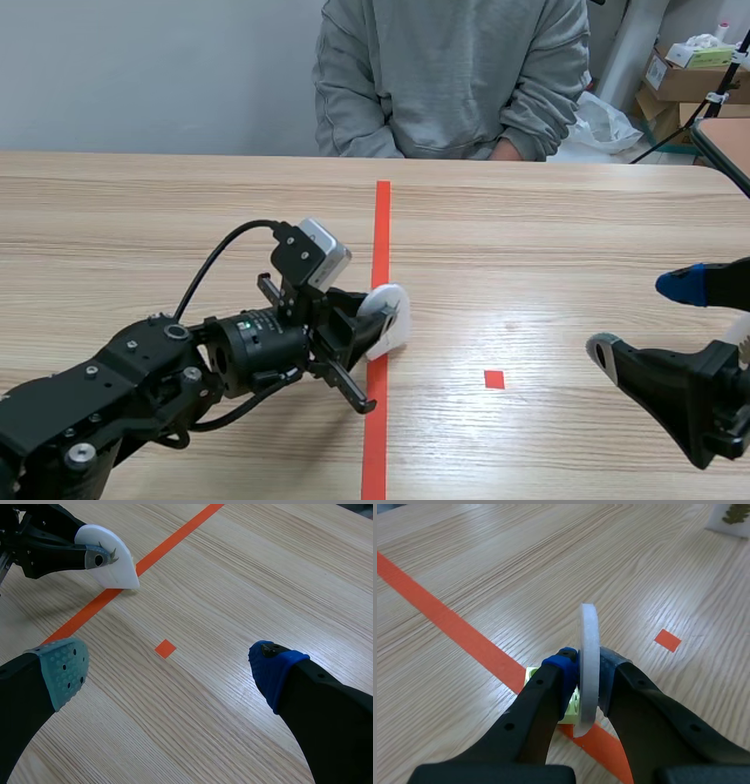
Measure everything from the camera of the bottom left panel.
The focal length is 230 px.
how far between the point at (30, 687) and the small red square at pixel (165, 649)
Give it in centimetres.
The direct distance between the point at (30, 687) and the small red square at pixel (165, 649) works out to 20.7 centimetres.
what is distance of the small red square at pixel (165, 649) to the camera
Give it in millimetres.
The depth of the small red square at pixel (165, 649) is 287 millimetres.
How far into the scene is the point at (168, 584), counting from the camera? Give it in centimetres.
Relative to the camera, the point at (168, 584) sits at a depth of 32.9 centimetres.
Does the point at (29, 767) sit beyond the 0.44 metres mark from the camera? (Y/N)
N.
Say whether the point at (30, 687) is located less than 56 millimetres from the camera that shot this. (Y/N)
N.
